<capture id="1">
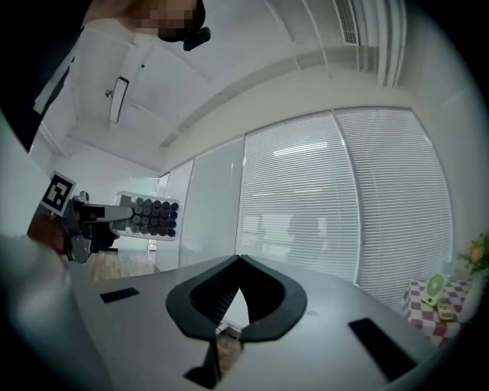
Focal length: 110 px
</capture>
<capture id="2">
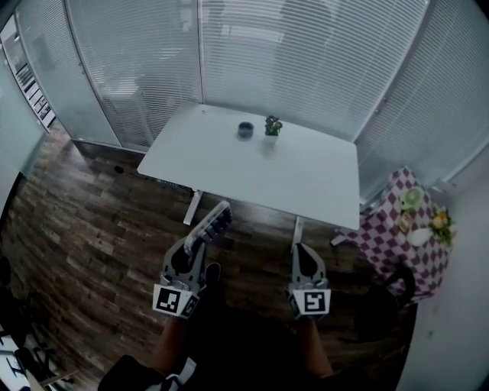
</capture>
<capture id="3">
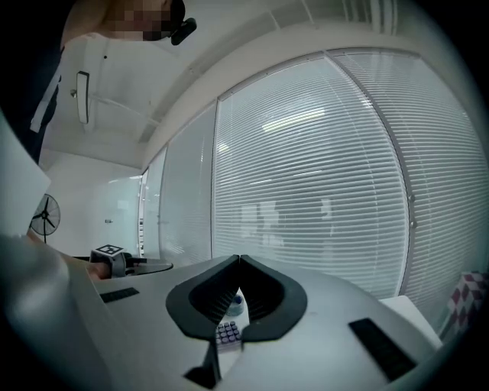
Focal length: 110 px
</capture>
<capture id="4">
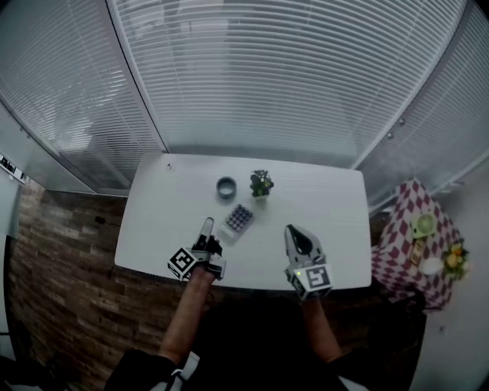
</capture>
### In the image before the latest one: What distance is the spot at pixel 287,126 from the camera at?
Roughly 0.56 m

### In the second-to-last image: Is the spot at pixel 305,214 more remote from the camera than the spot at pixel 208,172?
No

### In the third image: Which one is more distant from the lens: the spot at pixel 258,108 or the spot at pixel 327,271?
The spot at pixel 258,108

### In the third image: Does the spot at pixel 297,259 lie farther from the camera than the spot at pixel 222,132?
No

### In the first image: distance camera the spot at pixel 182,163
Roughly 2.15 m

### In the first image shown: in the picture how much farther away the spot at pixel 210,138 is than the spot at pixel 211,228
Roughly 0.51 m

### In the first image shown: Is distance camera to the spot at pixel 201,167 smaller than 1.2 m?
No

